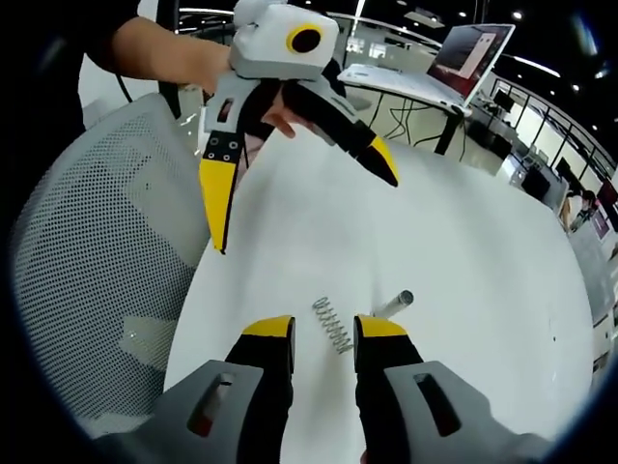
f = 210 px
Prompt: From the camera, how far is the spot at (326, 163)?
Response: 32.6 cm

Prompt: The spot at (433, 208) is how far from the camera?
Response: 28.9 cm

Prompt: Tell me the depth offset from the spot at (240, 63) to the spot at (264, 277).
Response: 8.6 cm

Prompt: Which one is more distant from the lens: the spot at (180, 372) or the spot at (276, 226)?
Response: the spot at (276, 226)

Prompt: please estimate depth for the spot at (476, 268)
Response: 22.1 cm

